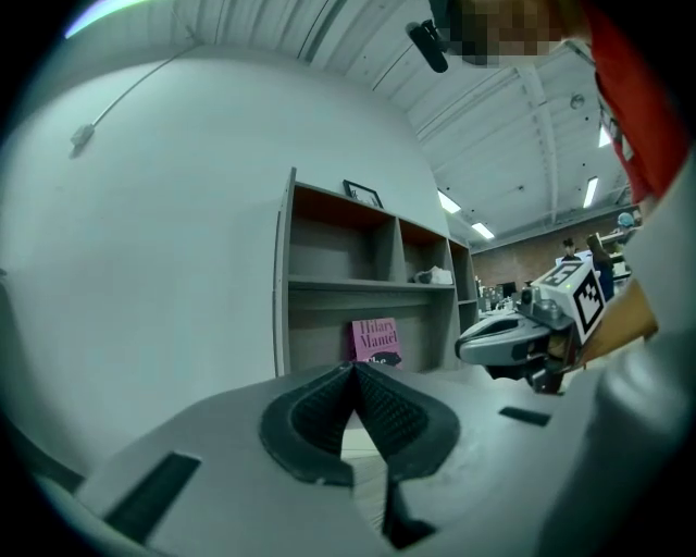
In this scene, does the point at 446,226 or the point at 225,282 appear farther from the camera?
the point at 446,226

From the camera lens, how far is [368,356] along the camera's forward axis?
0.441 m

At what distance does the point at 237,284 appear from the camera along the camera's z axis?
35.7 cm

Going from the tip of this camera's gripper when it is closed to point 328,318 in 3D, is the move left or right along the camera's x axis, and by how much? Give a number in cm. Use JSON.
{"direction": "left", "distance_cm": 6.8}

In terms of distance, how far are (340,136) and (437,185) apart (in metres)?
2.554

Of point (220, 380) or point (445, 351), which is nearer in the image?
point (220, 380)

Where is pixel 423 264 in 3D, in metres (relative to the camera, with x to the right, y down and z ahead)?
(0.346, -0.065, 0.732)

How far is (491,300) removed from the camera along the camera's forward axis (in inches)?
85.21

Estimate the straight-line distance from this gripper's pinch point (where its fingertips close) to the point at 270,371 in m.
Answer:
0.362

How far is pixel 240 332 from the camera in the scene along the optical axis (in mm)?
339

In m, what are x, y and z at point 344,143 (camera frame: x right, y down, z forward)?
(-0.028, -0.643, 0.646)

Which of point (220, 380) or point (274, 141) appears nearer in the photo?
point (220, 380)

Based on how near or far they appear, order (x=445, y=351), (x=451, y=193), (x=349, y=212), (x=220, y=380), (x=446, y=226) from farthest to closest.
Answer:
1. (x=451, y=193)
2. (x=446, y=226)
3. (x=445, y=351)
4. (x=349, y=212)
5. (x=220, y=380)

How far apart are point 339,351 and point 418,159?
1368mm

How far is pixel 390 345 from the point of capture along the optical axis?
49.4 cm

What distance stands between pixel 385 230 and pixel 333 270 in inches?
8.51

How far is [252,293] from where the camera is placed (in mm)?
371

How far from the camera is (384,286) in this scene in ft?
1.387

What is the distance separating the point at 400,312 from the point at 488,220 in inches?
178.31

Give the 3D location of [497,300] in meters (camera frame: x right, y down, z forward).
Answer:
(2.449, 0.370, 2.167)

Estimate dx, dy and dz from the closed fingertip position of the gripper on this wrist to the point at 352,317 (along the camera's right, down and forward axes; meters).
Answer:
(0.001, 0.066, 0.388)

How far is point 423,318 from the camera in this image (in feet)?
2.185

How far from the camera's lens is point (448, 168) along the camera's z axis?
6.659 feet

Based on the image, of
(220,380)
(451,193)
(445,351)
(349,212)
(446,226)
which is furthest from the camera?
(451,193)

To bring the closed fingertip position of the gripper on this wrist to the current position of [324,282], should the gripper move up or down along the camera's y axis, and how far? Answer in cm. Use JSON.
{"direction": "up", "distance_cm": 4.6}

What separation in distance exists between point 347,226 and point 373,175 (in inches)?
14.46

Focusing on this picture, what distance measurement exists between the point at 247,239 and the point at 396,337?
1.758 feet
